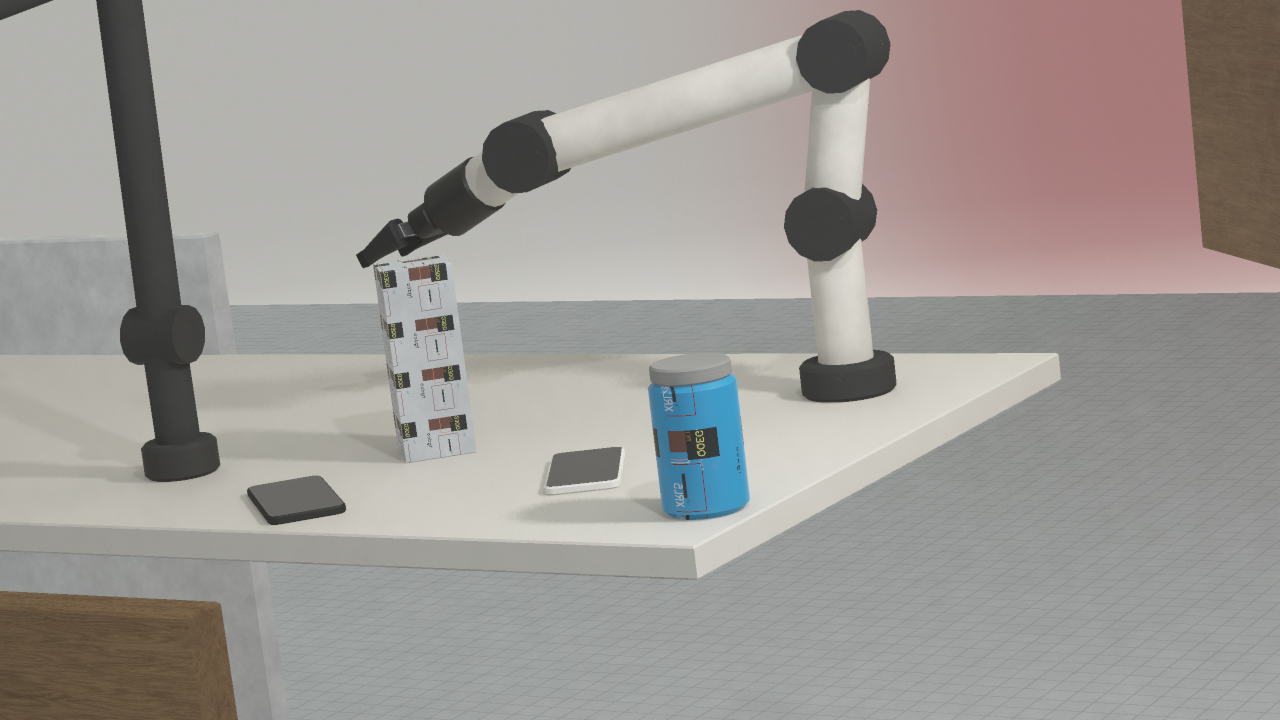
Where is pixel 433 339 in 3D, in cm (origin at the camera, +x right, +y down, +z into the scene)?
(-20.3, -2.0, 316.4)

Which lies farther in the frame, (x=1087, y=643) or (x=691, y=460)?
(x=1087, y=643)

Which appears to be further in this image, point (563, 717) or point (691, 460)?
point (563, 717)

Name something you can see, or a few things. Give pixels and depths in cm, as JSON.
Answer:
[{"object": "phone", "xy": [585, 471], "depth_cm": 301.1}, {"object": "jar", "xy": [698, 436], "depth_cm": 278.6}]

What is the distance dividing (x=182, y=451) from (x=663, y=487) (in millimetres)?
622

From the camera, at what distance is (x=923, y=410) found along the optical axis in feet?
10.291

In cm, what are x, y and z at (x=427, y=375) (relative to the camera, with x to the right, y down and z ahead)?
(-20.9, 1.5, 316.8)

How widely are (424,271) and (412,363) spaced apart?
0.092 m

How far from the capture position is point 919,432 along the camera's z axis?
3.068 meters

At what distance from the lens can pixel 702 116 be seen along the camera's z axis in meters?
3.203

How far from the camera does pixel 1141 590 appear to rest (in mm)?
5128

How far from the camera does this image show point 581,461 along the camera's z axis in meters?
3.055

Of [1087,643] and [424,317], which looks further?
[1087,643]

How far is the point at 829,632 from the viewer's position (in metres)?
5.103

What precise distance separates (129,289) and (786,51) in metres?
1.913

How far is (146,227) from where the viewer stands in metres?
3.192

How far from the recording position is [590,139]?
3222 mm

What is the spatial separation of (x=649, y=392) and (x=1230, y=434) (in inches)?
137.09
